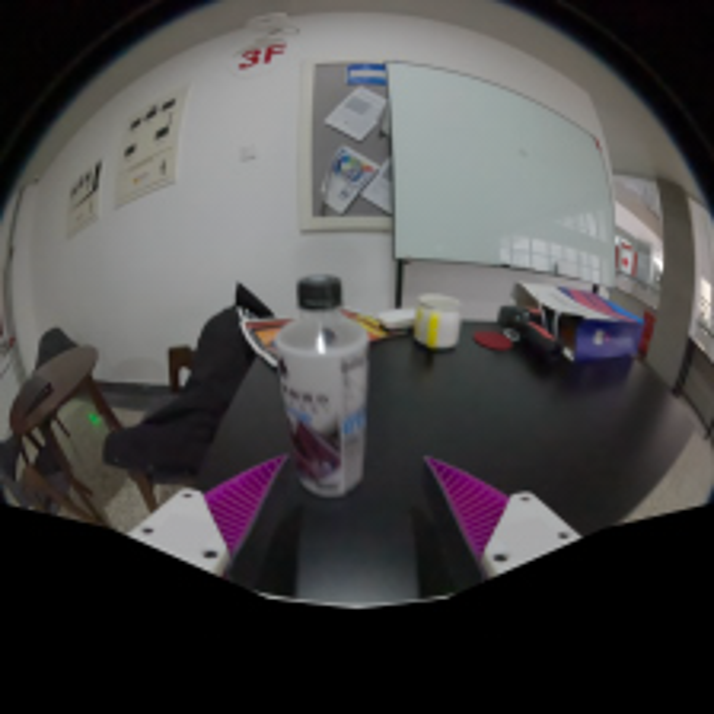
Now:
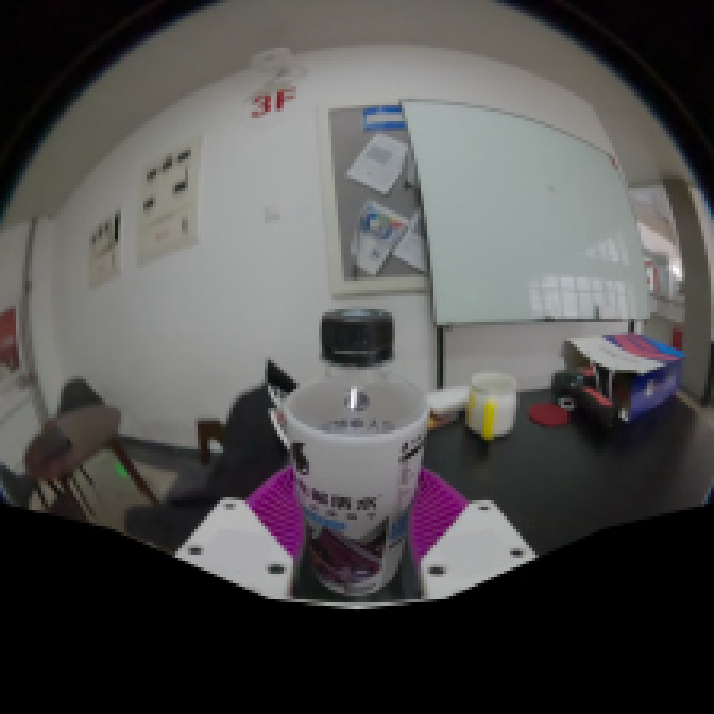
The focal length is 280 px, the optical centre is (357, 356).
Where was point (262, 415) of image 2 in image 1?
[234, 330]
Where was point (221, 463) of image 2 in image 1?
[194, 379]
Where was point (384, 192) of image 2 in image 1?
[358, 139]
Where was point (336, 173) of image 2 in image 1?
[314, 120]
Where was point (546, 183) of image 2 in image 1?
[518, 147]
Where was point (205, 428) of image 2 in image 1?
[176, 356]
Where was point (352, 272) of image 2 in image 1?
[320, 209]
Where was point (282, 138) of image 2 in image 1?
[266, 87]
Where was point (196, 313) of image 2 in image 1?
[168, 250]
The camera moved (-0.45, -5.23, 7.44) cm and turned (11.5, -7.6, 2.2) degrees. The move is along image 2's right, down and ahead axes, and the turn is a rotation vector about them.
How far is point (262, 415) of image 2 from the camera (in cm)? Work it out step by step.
In image 1: (234, 330)
Lens distortion: too large to triangulate
Depth ≈ 64.6 cm
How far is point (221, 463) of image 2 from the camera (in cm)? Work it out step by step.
In image 1: (194, 379)
Lens distortion: too large to triangulate
Depth ≈ 55.3 cm
